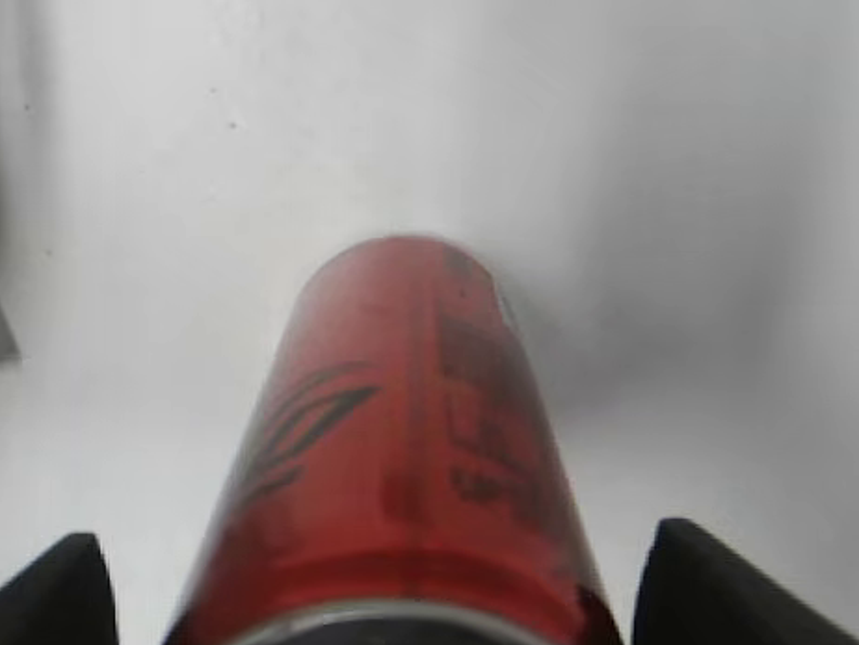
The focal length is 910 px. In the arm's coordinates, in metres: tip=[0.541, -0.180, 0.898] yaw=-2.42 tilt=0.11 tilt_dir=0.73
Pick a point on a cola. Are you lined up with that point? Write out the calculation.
Cola: pixel (393, 465)
Spot straight below the gripper: (378, 603)
Gap right in the image ≈ 0.002 m
Gap up in the image ≈ 0.024 m
Image right, in the arm's axes = (cos(yaw), sin(yaw)) = (cos(-2.42), sin(-2.42)) = (-0.751, -0.661)
Image up, in the arm's axes = (-sin(yaw), cos(yaw)) = (0.661, -0.751)
Move = gap right * image right + gap up * image up = 0.002 * (-0.751, -0.661) + 0.024 * (0.661, -0.751) = (0.014, -0.019) m
New position = tip + move = (0.541, -0.180) + (0.014, -0.019) = (0.555, -0.199) m
Distance to move = sqrt(0.014^2 + (-0.019)^2) = 0.024 m
Lined up (within 0.02 m)? 0.024 >= 0.02, so no
